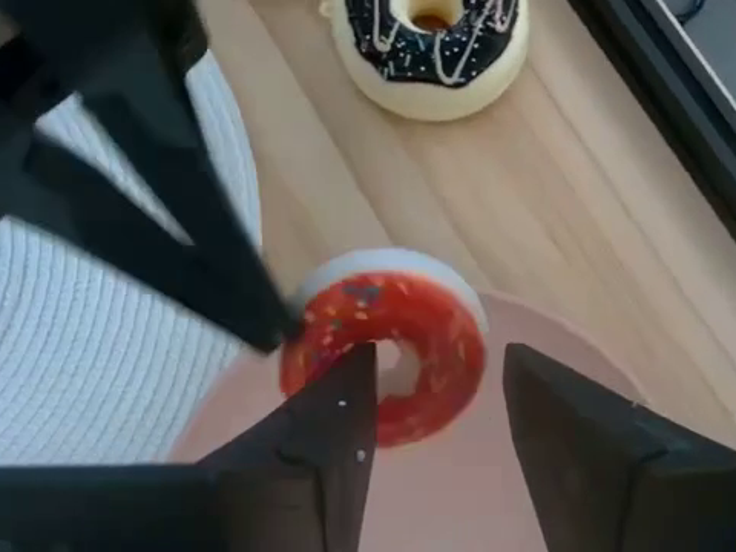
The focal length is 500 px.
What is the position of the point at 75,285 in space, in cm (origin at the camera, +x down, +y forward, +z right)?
(0.4, 21.1, -11.9)

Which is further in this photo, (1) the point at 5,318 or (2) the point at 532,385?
(1) the point at 5,318

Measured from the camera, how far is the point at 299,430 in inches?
2.63

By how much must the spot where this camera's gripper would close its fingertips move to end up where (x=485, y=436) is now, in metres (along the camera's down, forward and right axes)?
(0.045, 0.089, 0.029)

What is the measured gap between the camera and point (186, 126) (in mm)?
91

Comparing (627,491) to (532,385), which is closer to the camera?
(627,491)

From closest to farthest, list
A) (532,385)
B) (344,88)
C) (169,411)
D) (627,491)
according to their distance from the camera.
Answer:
1. (627,491)
2. (532,385)
3. (169,411)
4. (344,88)

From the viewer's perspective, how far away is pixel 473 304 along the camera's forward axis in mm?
102

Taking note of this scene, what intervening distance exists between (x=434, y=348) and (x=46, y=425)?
6.96 inches

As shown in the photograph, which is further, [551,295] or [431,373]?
[551,295]

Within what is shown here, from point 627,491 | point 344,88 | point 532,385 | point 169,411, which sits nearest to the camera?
point 627,491

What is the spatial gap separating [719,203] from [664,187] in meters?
0.024

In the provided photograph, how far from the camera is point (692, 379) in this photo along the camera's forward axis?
19.7 centimetres

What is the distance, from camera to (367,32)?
19.7cm

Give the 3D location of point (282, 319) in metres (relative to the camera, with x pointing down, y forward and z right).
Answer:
(0.008, 0.097, -0.016)

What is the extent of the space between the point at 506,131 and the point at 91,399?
205mm

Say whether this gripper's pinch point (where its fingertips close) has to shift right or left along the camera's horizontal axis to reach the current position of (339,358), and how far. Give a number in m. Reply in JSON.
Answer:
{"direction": "left", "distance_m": 0.023}

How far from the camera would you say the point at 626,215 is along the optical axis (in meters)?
0.210

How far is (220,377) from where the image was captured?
0.664 ft

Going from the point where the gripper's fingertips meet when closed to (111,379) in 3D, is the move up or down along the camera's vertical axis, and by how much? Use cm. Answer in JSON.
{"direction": "down", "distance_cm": 2.2}

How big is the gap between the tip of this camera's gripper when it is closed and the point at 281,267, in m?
0.119

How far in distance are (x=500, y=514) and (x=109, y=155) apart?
0.723 ft

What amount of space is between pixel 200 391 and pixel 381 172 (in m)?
0.117

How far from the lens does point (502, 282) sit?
20.7 cm

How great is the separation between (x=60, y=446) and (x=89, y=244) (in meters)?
0.151

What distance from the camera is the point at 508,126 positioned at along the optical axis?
0.716ft

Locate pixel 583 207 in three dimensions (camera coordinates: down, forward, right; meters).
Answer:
(-0.030, 0.211, 0.094)
